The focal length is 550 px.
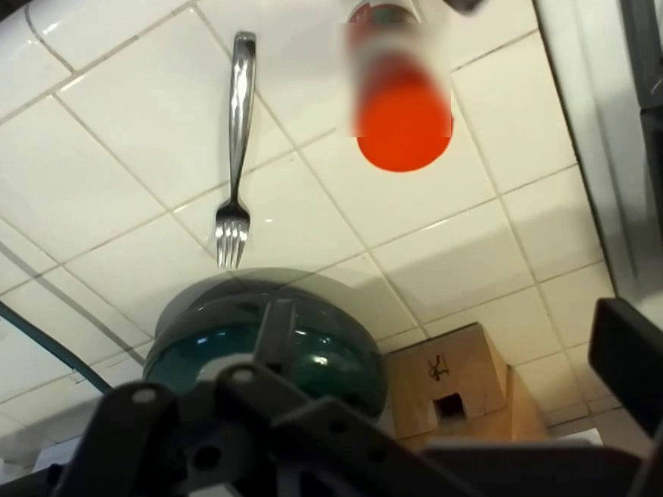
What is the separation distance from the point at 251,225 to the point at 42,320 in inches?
8.72

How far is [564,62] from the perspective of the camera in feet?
1.14

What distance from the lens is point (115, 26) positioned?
1.061ft

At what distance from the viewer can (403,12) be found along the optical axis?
307 mm

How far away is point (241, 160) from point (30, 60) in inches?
5.40

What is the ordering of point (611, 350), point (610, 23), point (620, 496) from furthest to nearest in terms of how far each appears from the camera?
point (610, 23) → point (611, 350) → point (620, 496)

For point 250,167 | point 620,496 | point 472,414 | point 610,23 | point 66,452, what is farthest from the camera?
point 66,452

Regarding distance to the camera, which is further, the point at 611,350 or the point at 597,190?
the point at 597,190

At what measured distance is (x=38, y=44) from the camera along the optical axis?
330mm

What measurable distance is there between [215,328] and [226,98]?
175 millimetres

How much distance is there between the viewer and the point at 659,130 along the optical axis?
0.37 metres

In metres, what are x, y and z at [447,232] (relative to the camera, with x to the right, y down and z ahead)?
(0.092, -0.012, 0.434)

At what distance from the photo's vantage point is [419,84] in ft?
0.76

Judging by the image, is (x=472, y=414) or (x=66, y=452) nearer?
(x=472, y=414)

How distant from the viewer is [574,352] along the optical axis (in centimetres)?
54.5

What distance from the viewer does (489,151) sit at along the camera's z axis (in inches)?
15.12

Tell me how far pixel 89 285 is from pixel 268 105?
0.758 ft

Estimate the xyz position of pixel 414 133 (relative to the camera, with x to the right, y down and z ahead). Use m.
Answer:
(0.036, -0.050, 0.241)

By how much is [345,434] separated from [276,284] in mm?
384

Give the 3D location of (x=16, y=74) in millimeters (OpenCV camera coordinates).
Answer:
(-192, -106, 342)

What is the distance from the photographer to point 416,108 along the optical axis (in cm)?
23.4

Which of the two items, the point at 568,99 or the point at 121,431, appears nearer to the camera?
the point at 121,431
